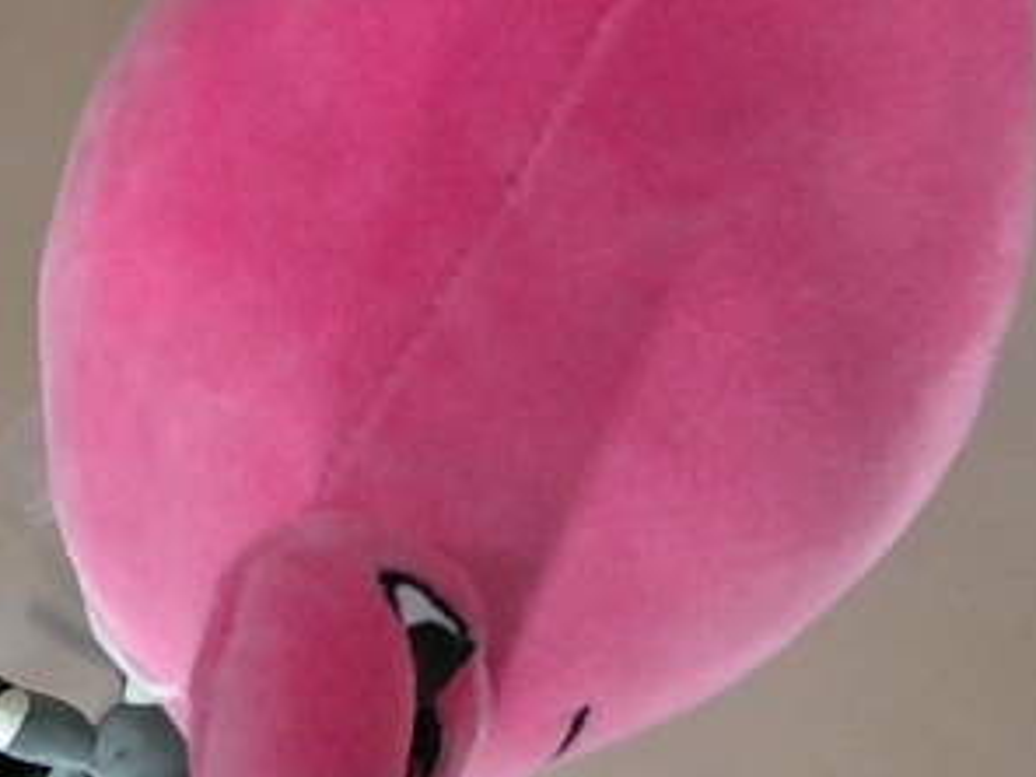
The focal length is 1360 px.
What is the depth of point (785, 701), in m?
0.80
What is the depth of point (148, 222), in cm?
16.4
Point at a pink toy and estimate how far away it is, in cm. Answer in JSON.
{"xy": [540, 229], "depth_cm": 15.6}
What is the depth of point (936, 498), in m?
0.62
